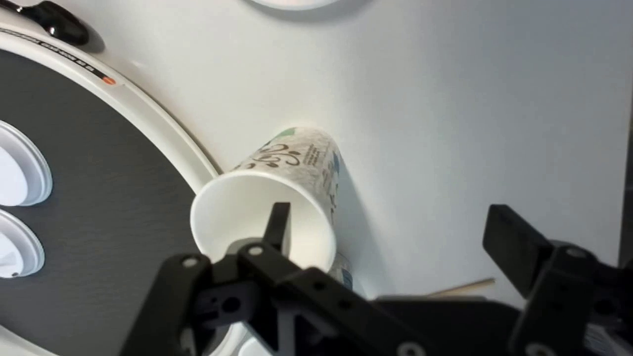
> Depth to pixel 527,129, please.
From where the picture was taken, pixel 527,129 is about 26.5 centimeters away.
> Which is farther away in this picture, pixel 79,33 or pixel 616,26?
Depth comparison of pixel 79,33 and pixel 616,26: the farther is pixel 79,33.
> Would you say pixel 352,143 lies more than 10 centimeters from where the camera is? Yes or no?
yes
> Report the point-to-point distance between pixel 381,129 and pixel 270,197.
The Euclidean distance from pixel 381,129 to pixel 270,197 measures 11.2 centimeters.
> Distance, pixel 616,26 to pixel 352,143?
Straight-line distance, pixel 616,26 to pixel 352,143: 18.4 centimeters.
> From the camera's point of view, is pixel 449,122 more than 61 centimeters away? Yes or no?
no
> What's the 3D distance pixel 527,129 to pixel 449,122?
Straight-line distance, pixel 527,129 to pixel 449,122: 5.5 centimeters.
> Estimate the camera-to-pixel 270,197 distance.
The depth of pixel 270,197 is 22.4 centimeters.
